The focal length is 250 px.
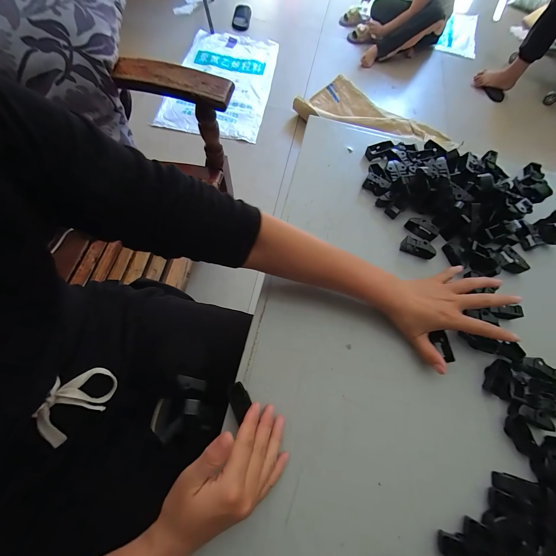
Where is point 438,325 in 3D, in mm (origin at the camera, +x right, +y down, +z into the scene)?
(204, 60, 322)

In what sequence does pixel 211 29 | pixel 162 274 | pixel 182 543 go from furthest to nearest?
pixel 211 29
pixel 162 274
pixel 182 543

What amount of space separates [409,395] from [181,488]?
275mm

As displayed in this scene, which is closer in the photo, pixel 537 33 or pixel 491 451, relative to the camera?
pixel 491 451

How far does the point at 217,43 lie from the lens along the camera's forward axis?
65.79 inches

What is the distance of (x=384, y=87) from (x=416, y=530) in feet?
6.82

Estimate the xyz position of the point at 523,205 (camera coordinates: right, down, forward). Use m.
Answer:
(0.374, -0.111, 0.383)

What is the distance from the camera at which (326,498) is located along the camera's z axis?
0.28m

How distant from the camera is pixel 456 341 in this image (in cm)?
35.1

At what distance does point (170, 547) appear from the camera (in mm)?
216

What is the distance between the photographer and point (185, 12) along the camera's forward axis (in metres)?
1.83

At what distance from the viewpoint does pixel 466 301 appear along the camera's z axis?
1.063ft

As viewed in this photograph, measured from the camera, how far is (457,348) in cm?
34.5

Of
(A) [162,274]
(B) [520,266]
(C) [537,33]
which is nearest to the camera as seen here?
(B) [520,266]

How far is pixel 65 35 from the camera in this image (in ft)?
1.65

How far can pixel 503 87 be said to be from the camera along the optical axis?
1474 mm

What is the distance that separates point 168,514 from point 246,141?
4.519ft

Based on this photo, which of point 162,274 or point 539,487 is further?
point 162,274

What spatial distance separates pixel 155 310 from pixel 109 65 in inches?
21.67

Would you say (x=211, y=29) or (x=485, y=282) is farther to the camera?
(x=211, y=29)

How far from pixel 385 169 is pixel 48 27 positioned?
0.70 m

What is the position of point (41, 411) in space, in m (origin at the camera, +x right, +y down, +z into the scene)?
(-0.271, 0.152, 0.295)

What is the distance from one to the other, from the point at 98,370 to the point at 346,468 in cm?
33.6
